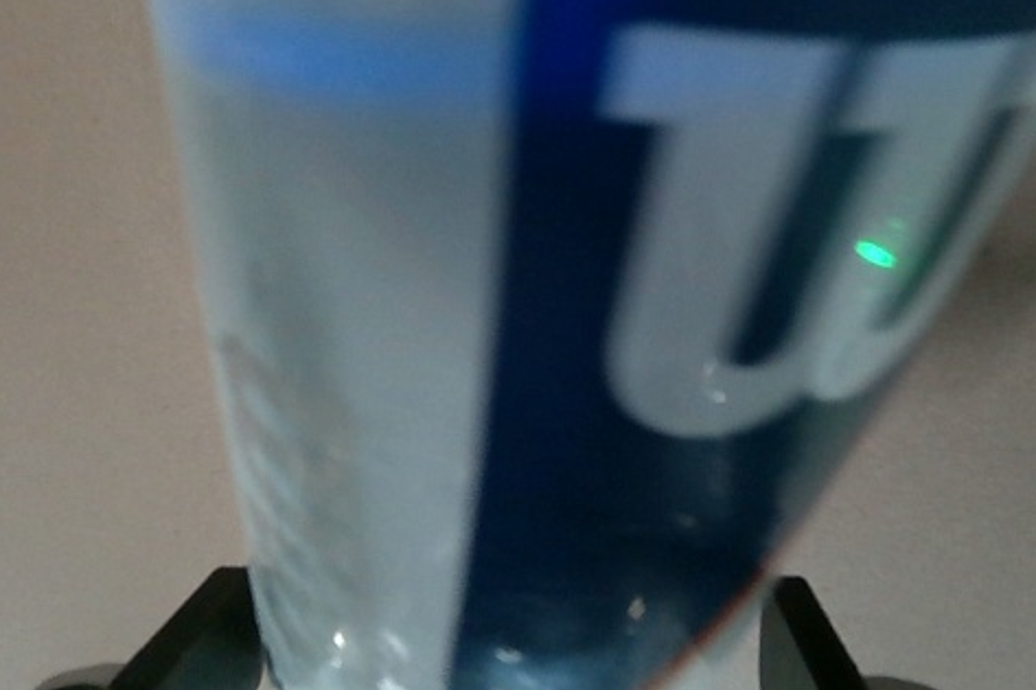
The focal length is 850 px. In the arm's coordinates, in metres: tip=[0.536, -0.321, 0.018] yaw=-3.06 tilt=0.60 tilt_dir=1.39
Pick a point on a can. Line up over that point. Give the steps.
Can: at (623, 207)
Where the gripper would land: (512, 623)
Error right in the image ≈ 0.018 m
Error up in the image ≈ 0.089 m
Image right, in the arm's axes = (cos(yaw), sin(yaw)) = (cos(-3.06), sin(-3.06)) = (-0.997, -0.082)
Image up, in the arm's axes = (-sin(yaw), cos(yaw)) = (0.082, -0.997)
Move = error right × image right + error up × image up = 0.018 × (-0.997, -0.082) + 0.089 × (0.082, -0.997) = (-0.011, -0.090) m
Target = tip + move = (0.536, -0.321) + (-0.011, -0.090) = (0.525, -0.411) m
Distance to move = √((-0.011)² + (-0.090)²) = 0.091 m
Already lined up (within 0.02 m)? 0.091 ≥ 0.02, so no
